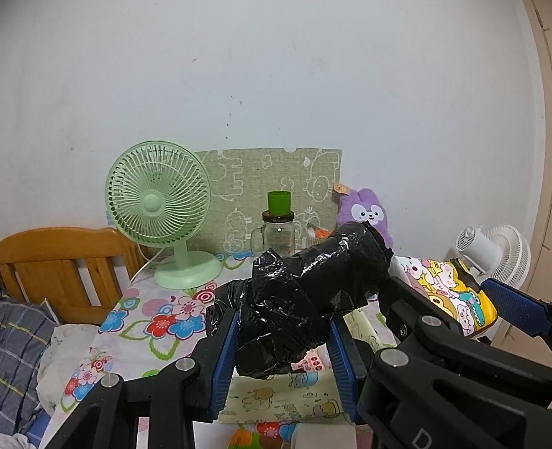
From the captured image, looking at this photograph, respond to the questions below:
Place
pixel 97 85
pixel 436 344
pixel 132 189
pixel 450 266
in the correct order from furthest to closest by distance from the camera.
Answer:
pixel 97 85 > pixel 132 189 > pixel 450 266 > pixel 436 344

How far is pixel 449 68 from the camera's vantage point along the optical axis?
58.4 cm

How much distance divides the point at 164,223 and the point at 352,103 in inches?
21.58

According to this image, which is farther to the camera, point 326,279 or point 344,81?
point 344,81

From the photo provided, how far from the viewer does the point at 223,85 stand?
1.897ft

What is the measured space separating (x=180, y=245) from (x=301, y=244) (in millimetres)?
330

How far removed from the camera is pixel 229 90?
1.917ft

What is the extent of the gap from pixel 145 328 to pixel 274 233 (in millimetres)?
334

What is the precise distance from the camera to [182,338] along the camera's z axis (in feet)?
1.256

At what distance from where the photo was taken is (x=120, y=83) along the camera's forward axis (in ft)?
1.753

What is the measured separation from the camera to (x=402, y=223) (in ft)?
2.421

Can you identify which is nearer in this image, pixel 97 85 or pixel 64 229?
pixel 97 85

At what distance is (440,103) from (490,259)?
0.510 meters

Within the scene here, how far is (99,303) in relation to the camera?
2.324ft

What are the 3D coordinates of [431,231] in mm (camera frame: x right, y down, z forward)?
(522, 14, 756)

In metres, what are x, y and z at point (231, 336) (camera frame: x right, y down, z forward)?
(-0.017, 0.041, 0.088)

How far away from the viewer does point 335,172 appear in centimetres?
67.5

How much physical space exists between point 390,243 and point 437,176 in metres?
0.315

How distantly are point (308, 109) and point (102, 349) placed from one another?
27.42 inches

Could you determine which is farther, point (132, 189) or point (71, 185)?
point (71, 185)

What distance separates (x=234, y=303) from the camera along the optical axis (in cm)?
10.6

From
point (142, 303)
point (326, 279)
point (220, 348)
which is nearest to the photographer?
point (220, 348)

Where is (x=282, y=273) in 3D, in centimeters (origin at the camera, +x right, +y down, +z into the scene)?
(0.2, 1.9, 9.9)
